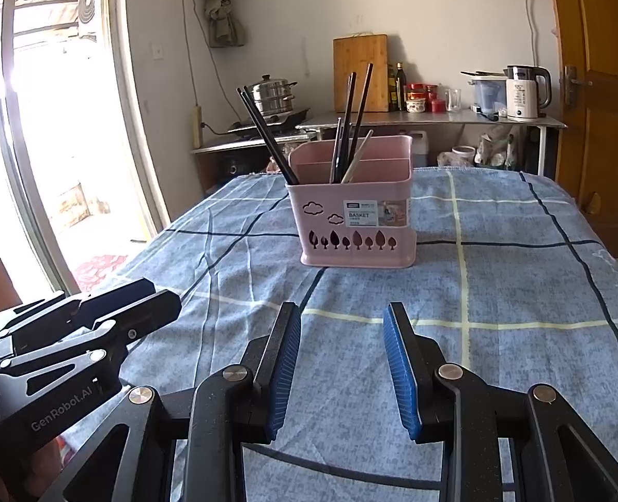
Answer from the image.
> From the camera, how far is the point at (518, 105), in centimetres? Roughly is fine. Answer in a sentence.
From the lens, the point at (518, 105) is about 99 cm away.
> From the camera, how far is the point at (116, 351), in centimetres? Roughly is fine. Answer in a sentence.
From the lens, the point at (116, 351) is about 12 cm away.
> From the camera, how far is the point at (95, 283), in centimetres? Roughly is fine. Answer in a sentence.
From the lens, the point at (95, 283) is about 190 cm away.
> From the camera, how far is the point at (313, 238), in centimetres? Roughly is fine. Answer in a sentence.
From the lens, the point at (313, 238) is about 41 cm away.
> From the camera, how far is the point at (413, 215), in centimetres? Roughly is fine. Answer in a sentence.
From the lens, the point at (413, 215) is about 48 cm away.
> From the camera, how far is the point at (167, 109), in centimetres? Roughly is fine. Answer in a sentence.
From the lens, the point at (167, 109) is about 142 cm away.
